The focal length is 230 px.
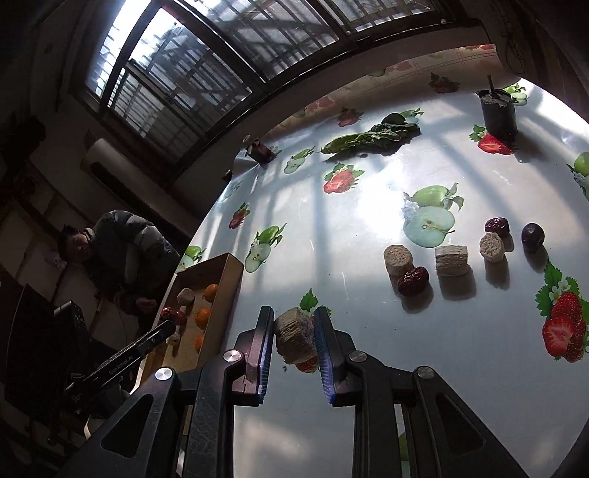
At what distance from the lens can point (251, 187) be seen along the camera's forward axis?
1.914ft

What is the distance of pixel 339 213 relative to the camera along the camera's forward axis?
0.306m

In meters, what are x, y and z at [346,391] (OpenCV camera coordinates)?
(0.019, 0.046, 0.064)

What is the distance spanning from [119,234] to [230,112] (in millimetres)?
1083

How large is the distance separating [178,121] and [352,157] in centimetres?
175.6

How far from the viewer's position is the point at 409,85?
1.200ft

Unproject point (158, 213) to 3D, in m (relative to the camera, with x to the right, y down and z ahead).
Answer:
(-1.156, -0.350, 1.701)

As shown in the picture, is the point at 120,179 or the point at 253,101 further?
the point at 120,179

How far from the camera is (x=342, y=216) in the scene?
299 millimetres

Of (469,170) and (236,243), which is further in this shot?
(236,243)

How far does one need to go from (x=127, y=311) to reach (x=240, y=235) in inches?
40.01

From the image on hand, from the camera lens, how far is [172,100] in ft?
4.110

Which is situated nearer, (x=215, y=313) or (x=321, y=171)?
(x=215, y=313)

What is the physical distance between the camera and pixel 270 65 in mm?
1003

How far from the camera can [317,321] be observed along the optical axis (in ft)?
0.344

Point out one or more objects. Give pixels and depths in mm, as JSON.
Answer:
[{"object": "bench", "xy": [368, 206], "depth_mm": 279}, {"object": "beige block", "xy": [295, 340], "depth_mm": 108}]

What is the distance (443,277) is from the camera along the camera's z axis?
0.560ft

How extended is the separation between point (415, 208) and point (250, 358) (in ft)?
0.786
